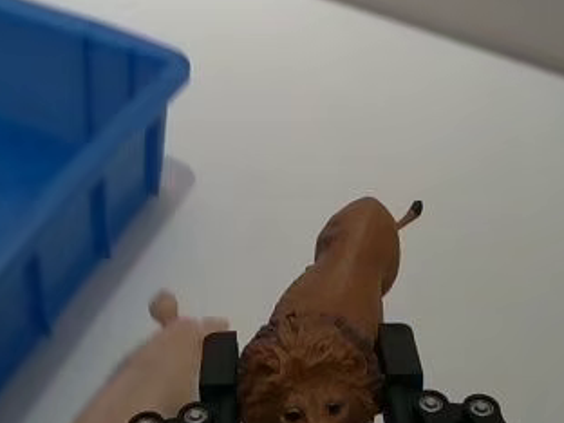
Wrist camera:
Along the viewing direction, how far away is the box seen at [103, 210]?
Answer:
30.0 centimetres.
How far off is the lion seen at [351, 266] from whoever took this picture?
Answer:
18.1 centimetres.
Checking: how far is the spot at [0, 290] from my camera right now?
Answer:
22.8 centimetres.
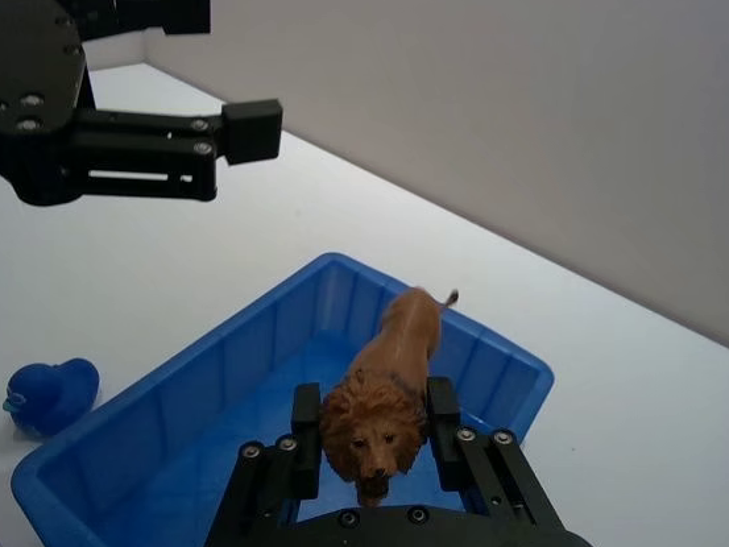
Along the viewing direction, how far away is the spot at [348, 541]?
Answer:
10.5 centimetres.
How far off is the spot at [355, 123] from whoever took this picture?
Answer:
64.1 centimetres.
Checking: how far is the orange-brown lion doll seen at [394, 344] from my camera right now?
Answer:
17.5 centimetres.
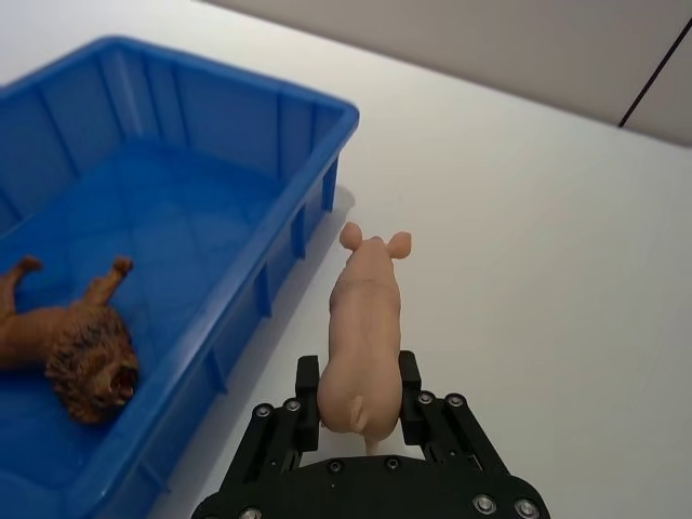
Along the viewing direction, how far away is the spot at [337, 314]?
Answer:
16.7 centimetres.
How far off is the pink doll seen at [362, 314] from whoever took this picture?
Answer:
16.4 centimetres.
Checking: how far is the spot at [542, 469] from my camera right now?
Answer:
20.5 centimetres.
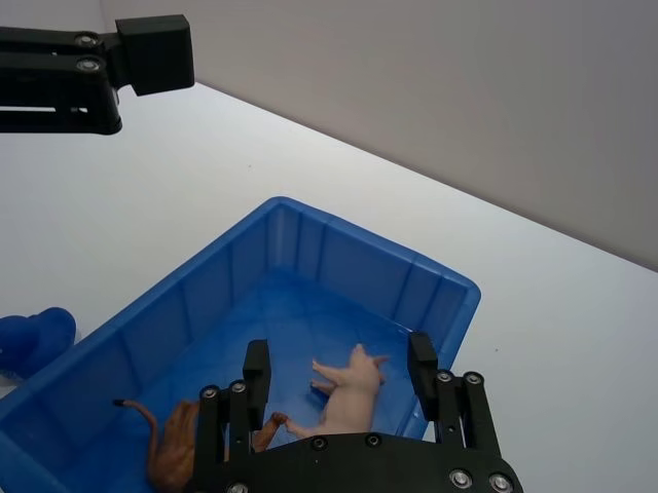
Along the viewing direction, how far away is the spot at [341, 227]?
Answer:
31.7 centimetres.
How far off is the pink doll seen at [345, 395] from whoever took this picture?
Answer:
25.8 centimetres.
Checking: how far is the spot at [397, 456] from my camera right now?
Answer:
10.6 centimetres.
